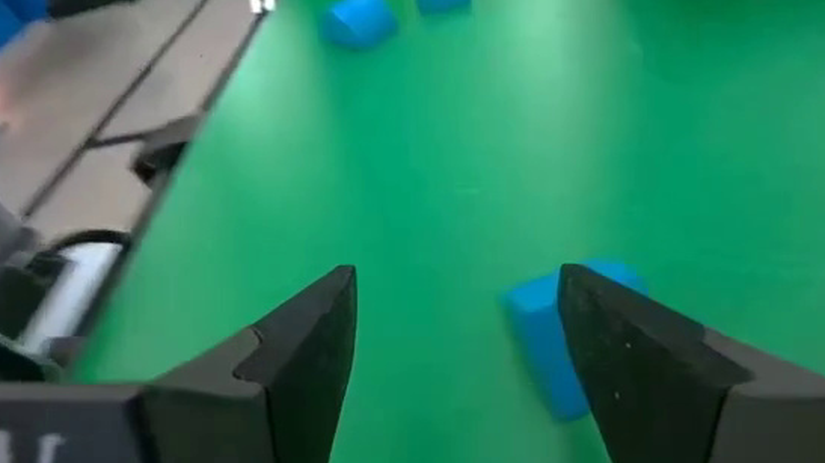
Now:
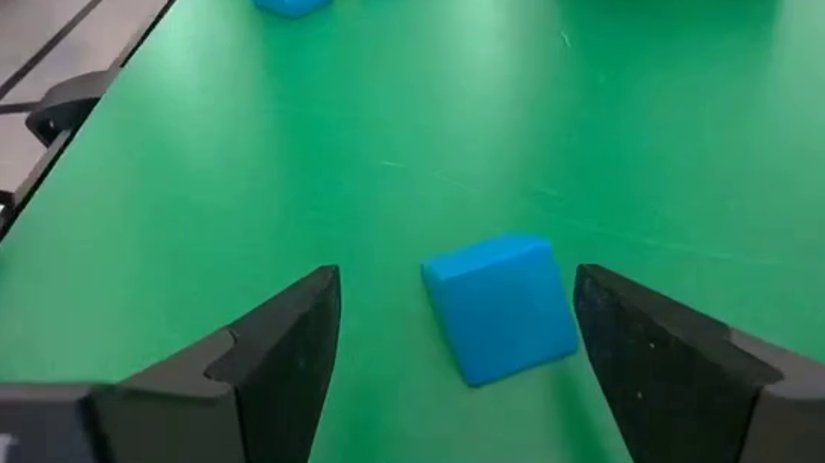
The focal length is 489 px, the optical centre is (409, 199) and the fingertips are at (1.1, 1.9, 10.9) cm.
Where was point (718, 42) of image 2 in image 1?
[806, 39]
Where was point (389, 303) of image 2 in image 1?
[476, 336]
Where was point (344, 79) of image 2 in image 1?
[414, 106]
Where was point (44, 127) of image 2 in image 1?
[141, 167]
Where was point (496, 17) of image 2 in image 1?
[561, 30]
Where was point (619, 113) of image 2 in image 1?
[697, 123]
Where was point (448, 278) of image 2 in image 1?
[532, 308]
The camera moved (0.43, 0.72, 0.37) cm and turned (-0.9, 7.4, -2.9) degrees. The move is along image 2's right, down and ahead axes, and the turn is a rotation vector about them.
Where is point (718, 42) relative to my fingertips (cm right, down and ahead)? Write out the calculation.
Same point in image 1: (806, 39)
Lens distortion: small
Without the rotation = (806, 39) rotated by (0.9, -7.4, 2.9) degrees = (719, 62)
Shift in y = 62 - 42 = 20 px
Pixels from centre = 62 - 199 = -137 px
Depth = (focal length × move down - pixels from centre × move ahead) / shift = (489 × 0.72 - (-137) × 0.37) / 20 = (352.08 - (-50.69)) / 20 = 402.77 / 20 = 20.1 cm
Right of the camera ≈ 12.9 cm
Down from the camera ≈ -6.5 cm
Offset = (right, down, depth) - fingertips = (12.9, -6.5, 20.1) - (1.1, 1.9, 10.9) = (11.8, -8.4, 9.2) cm
Is that point where the fingertips would close? no
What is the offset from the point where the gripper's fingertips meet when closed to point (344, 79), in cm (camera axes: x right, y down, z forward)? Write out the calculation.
Same point in image 1: (414, 106)
Lens distortion: small
Without the rotation = (414, 106) rotated by (0.9, -7.4, 2.9) degrees = (355, 96)
Shift in y = 96 - 79 = 17 px
Pixels from centre = 96 - 199 = -103 px
Depth = (focal length × move down - pixels from centre × move ahead) / shift = (489 × 0.72 - (-103) × 0.37) / 17 = (352.08 - (-38.11)) / 17 = 390.19 / 17 = 23.0 cm
Right of the camera = (x - centre x) × depth / focal length = (344 - 409) × 23.0 / 489 = -3.1 cm
Down from the camera = (y - centre y) × depth / focal length = (79 - 199) × 23.0 / 489 = -5.6 cm
Offset = (right, down, depth) - fingertips = (-3.1, -5.6, 23.0) - (1.1, 1.9, 10.9) = (-4.2, -7.5, 12.1) cm
Is that point where the fingertips would close? no
